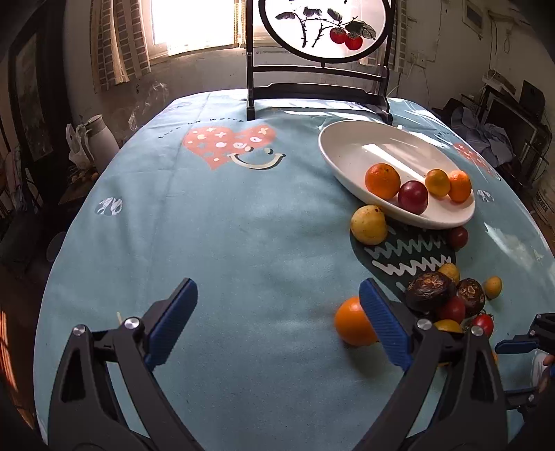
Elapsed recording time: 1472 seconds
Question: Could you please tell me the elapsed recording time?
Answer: The elapsed recording time is 1472 seconds.

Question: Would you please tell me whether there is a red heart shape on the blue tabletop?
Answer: Yes, there is a red heart shape with pale spots on the blue tabletop.

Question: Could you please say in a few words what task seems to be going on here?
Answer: Sorting or gathering fruit into a bowl

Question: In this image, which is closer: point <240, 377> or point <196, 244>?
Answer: Point <240, 377> is closer.

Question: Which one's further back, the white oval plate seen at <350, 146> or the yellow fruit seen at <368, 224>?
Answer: That would be the white oval plate.

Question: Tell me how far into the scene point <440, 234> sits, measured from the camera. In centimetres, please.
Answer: It's roughly 20.9 cm from the lens.

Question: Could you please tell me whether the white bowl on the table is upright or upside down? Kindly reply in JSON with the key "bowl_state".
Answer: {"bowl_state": "upright"}

